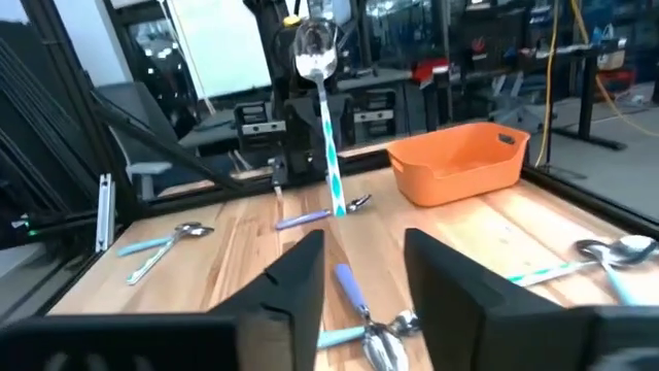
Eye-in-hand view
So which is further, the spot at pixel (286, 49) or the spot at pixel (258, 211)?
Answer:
spot at pixel (258, 211)
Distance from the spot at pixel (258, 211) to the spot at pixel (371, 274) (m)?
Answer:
0.30
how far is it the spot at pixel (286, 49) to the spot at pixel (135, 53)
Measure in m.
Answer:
3.23
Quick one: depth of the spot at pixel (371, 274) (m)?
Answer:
0.40
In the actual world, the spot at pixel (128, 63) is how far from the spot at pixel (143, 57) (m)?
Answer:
0.16
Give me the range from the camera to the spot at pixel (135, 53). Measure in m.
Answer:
2.95
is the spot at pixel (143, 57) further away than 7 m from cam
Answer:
No.
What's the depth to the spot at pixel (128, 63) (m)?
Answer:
2.97
